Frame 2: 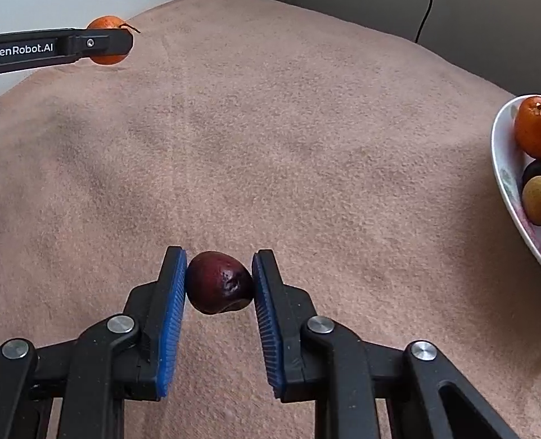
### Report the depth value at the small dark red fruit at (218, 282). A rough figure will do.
4 inches

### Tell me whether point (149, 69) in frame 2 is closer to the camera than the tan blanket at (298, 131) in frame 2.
Nope

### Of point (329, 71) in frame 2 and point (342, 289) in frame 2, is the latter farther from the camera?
Nope

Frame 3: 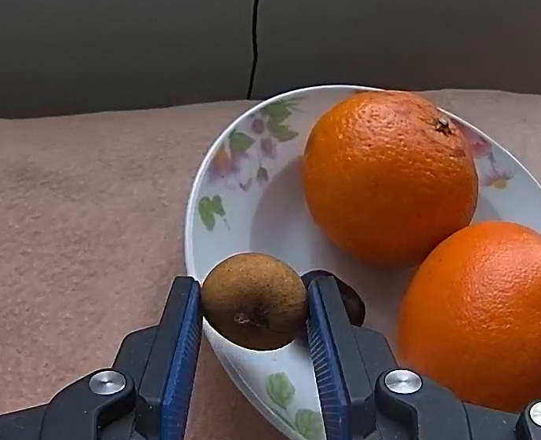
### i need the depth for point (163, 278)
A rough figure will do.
7 inches

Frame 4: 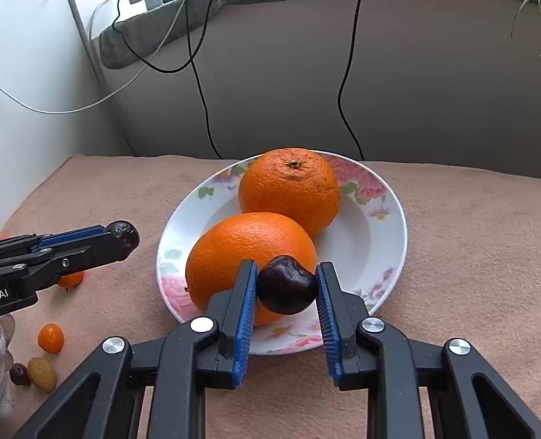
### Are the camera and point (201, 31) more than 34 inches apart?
Nope

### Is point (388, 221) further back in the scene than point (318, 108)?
Nope

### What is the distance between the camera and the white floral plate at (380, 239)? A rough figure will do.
7 inches

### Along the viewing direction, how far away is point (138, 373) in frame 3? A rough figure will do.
3 inches

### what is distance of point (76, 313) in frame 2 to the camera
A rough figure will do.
6 inches

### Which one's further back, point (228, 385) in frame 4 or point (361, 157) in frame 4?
Point (361, 157) in frame 4

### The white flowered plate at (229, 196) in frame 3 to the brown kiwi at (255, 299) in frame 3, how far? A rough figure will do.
3 inches

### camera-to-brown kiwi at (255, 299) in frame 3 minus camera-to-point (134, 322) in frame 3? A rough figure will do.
-2 inches

